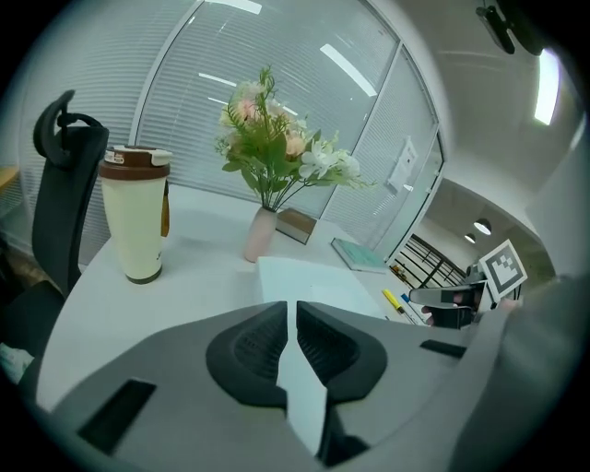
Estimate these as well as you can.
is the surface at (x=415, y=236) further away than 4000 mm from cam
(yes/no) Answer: No.
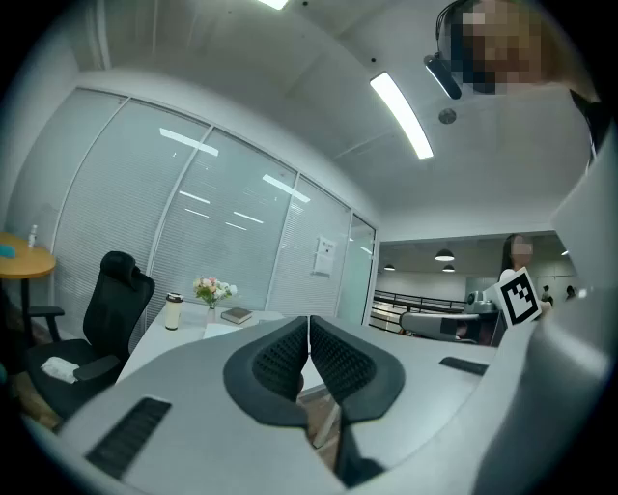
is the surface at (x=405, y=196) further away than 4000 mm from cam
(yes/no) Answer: No.
